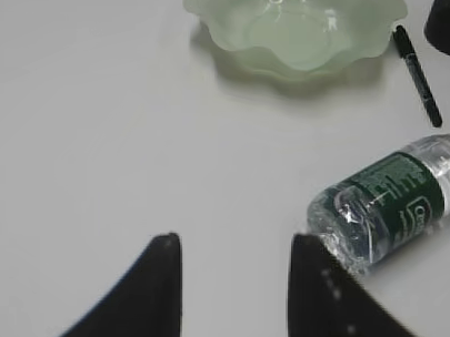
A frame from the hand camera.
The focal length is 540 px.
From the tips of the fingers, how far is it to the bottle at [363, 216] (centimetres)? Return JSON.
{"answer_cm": 25.8}

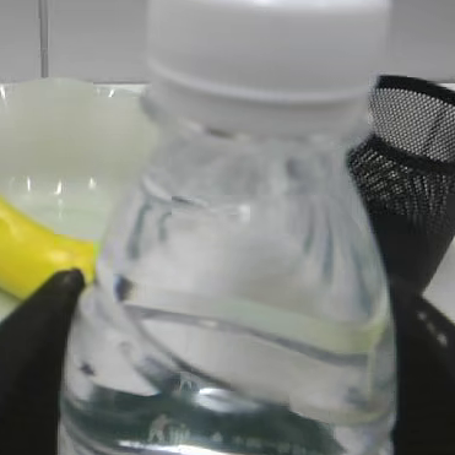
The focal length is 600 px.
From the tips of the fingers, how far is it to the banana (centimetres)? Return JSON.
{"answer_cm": 19.2}

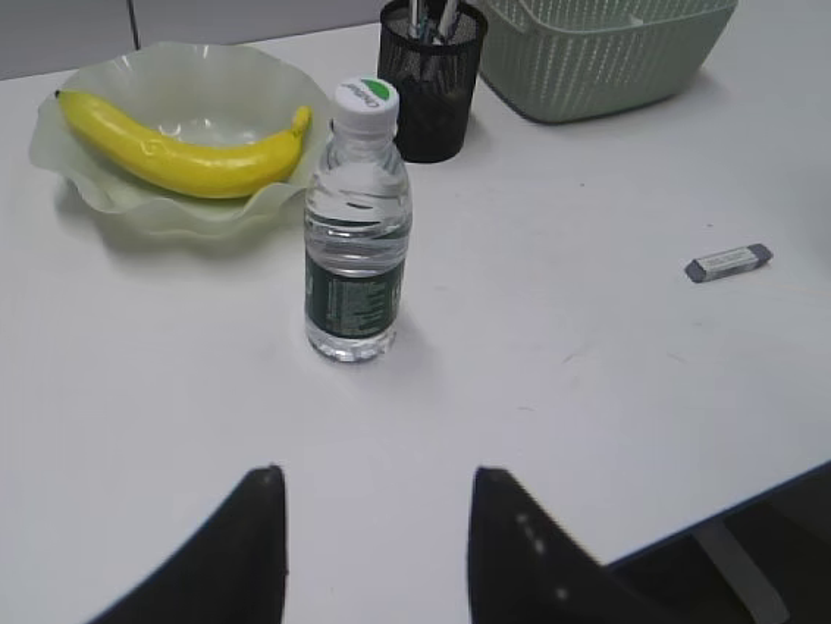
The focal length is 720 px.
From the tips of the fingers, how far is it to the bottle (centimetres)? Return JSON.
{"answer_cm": 26.2}

